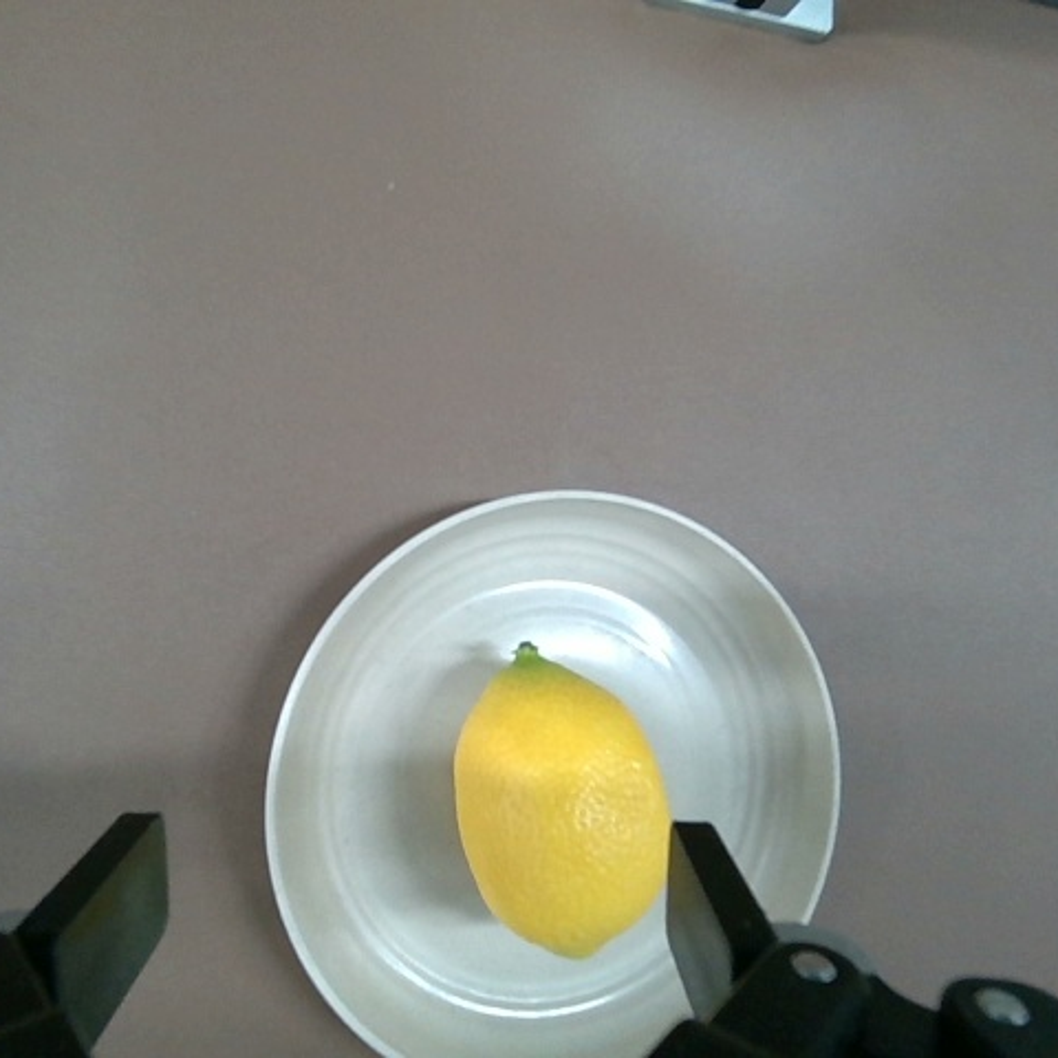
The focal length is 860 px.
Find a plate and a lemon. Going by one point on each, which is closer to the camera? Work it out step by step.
Plate: at (353, 772), depth: about 27.5 cm
Lemon: at (563, 807), depth: about 23.9 cm
Comparison: 23.9 < 27.5
Answer: lemon
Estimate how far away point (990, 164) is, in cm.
36.0
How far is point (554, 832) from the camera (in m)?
0.239
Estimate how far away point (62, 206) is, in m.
0.270
